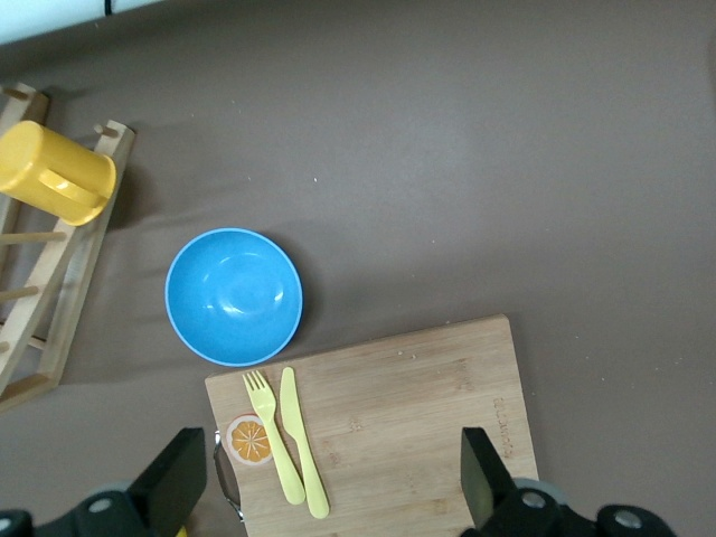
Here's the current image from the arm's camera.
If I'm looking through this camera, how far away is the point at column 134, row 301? The depth is 47.9 centimetres.
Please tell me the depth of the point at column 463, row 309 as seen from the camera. It's 45.7 centimetres away.
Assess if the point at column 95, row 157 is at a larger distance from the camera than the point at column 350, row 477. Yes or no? no
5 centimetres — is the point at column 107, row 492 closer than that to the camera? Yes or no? no
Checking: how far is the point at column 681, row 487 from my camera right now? Roughly 46.3 centimetres from the viewpoint.
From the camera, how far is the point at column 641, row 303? Roughly 44.5 centimetres.
